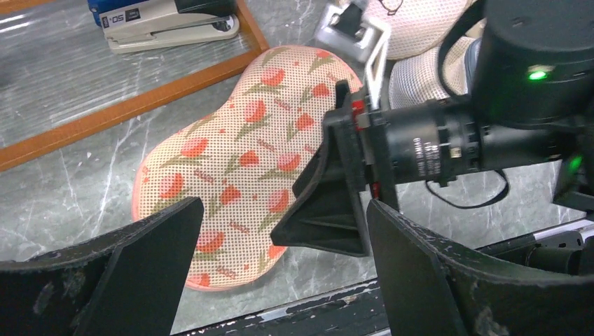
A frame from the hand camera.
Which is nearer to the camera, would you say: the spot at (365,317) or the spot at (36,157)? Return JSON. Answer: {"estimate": "spot at (36,157)"}
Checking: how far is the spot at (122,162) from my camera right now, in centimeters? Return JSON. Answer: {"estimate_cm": 34.3}
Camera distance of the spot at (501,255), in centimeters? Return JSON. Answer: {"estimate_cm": 43.1}
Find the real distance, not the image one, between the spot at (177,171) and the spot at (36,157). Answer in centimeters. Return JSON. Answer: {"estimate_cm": 15.5}
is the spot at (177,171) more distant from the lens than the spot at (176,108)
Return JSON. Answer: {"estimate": false}
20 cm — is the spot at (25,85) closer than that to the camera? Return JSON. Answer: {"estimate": false}
